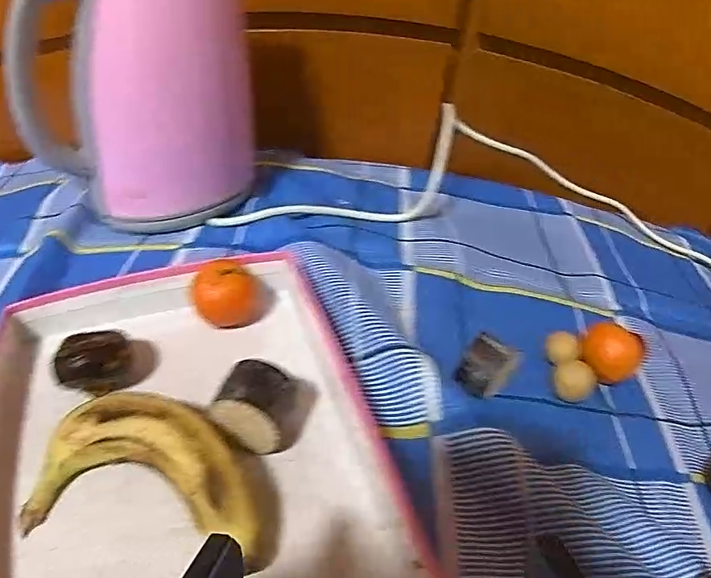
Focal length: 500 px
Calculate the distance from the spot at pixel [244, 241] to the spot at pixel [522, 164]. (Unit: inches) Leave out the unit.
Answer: 13.1
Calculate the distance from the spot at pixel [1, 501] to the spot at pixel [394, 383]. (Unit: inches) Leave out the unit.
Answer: 8.3
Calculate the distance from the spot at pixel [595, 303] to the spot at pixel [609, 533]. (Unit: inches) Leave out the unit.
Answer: 8.9
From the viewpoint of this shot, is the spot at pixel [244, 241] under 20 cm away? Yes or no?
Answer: no
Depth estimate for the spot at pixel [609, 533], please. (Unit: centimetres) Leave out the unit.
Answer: 17.4
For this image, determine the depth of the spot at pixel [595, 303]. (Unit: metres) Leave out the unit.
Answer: 0.364
